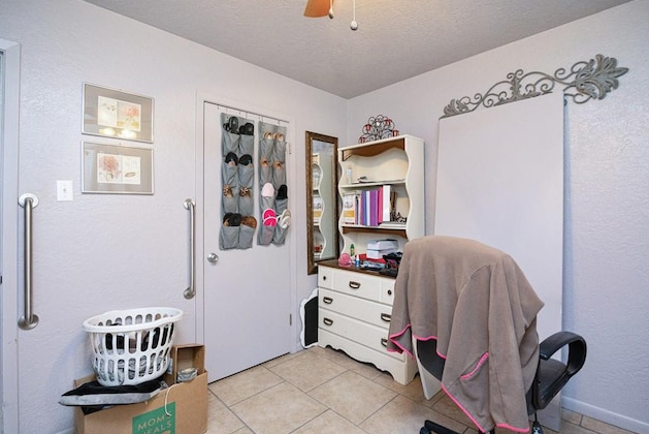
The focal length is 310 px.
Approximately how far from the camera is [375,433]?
173 cm

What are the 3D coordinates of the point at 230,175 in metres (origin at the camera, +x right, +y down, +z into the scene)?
(-0.69, -0.31, 2.30)

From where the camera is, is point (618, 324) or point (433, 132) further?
point (433, 132)

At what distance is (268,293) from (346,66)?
1945 millimetres

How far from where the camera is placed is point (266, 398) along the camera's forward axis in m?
2.07

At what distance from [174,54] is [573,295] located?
2972mm

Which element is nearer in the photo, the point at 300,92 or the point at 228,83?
the point at 228,83

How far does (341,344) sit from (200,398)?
1.24m

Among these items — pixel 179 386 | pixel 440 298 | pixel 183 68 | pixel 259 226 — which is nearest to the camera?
pixel 440 298

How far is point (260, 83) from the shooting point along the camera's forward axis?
253cm

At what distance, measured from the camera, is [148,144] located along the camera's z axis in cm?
196

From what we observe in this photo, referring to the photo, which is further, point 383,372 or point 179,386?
point 383,372

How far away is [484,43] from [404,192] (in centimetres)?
121

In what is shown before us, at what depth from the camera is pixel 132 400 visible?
4.72ft

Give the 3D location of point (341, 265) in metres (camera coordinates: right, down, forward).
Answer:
(0.14, 0.42, 2.74)

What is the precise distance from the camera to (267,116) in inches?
101

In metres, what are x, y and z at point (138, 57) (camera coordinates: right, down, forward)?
(-1.14, -0.98, 1.93)

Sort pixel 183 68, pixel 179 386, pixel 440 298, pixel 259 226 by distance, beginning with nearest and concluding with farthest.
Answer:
1. pixel 440 298
2. pixel 179 386
3. pixel 183 68
4. pixel 259 226

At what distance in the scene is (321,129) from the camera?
9.83ft

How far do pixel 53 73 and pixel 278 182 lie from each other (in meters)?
1.48

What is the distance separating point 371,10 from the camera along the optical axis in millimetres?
1812

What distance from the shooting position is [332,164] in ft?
10.2

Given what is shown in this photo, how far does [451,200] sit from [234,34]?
1926 millimetres
